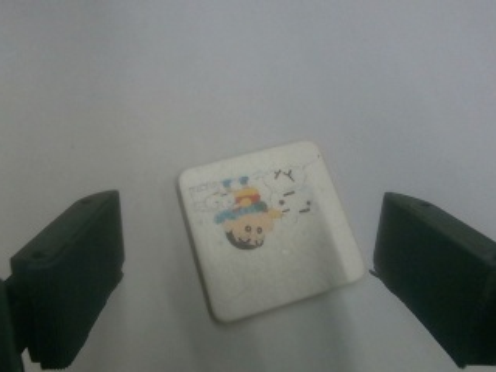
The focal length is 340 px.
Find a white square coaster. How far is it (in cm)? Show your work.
Position in the image: (273, 241)
Endpoints: (249, 155), (291, 301)
Size in pixels = sqrt((291 - 249)**2 + (301 - 155)**2) = 152 px
Real size ~ 5.8 cm
Distance from the camera = focal length * real size / size in pixels = 340 * 5.8 / 152 = 13.0 cm
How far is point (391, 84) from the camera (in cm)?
15.4
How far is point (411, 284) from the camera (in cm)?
8.3
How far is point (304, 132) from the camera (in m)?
0.145
